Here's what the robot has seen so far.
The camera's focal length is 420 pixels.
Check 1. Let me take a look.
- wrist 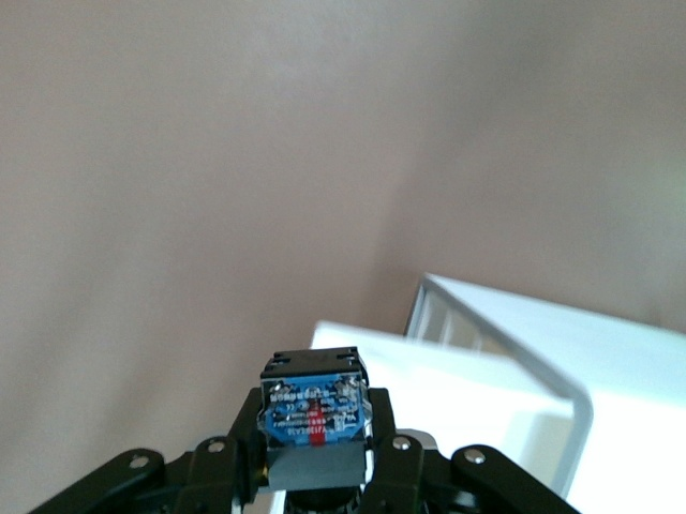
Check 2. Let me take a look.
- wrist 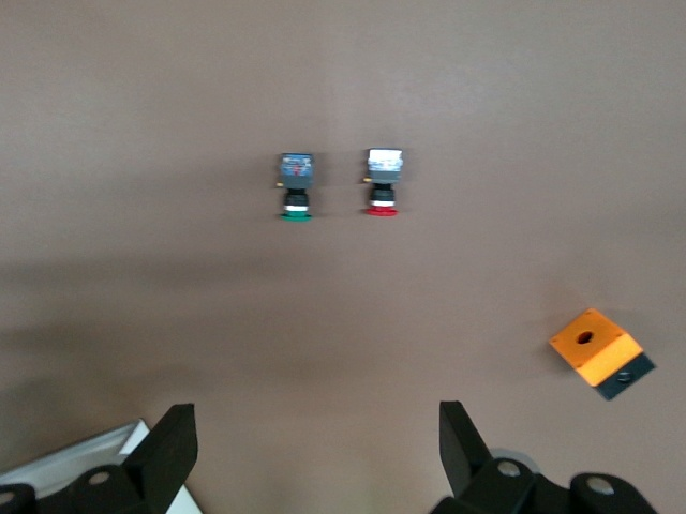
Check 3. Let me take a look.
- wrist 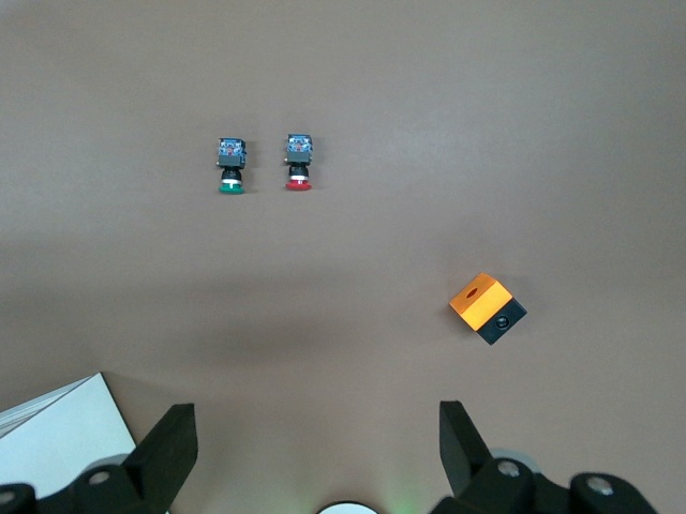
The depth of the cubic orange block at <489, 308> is 585mm.
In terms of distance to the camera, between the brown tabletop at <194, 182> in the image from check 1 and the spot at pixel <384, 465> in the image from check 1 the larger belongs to the brown tabletop at <194, 182> in the image from check 1.
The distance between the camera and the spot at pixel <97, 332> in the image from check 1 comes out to 444mm.
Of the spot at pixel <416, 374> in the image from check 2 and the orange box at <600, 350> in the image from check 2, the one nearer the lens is the orange box at <600, 350> in the image from check 2.
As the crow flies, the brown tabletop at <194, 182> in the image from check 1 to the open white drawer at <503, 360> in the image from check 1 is 337mm.
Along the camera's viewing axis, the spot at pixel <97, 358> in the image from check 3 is 686mm out.
